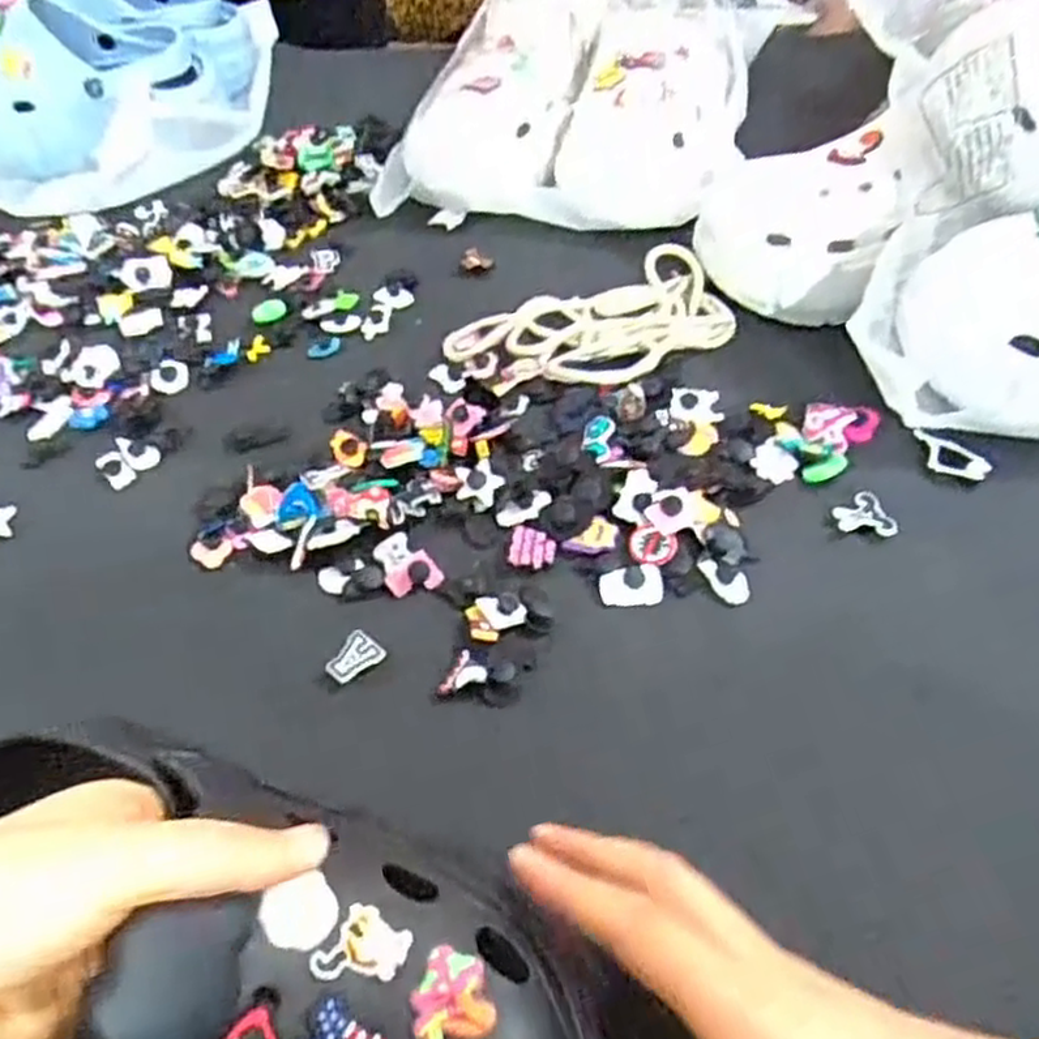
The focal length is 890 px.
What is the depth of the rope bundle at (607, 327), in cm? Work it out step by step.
Edge pixels: (465, 375), (704, 275)
Actual span ≈ 17.2 cm
Span in the image = sqrt((704 - 465)^2 + (375 - 275)^2) = 259 px
Depth = focal length * actual span / span in the image = 890 * 17.2 / 259 = 59.1 cm
